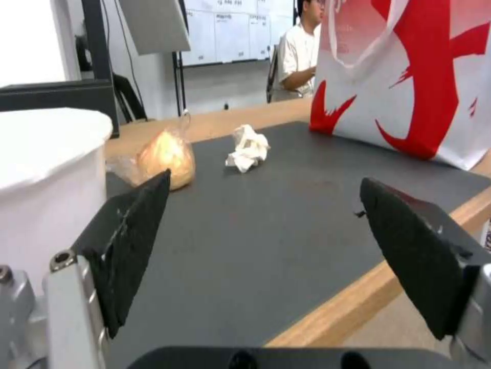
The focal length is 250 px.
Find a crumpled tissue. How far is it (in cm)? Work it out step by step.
Pixel: (248, 148)
Edges: (239, 171), (255, 131)
Apparent span = sqrt((255 - 239)^2 + (171 - 131)^2) = 43 px
Physical span ≈ 6.7 cm
Depth = focal length * physical span / apparent span = 250 * 6.7 / 43 = 39.0 cm
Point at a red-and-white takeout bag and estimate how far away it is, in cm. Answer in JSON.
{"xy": [409, 77], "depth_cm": 36.2}
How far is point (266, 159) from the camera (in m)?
0.426
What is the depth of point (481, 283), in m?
0.070
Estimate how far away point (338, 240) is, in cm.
24.4
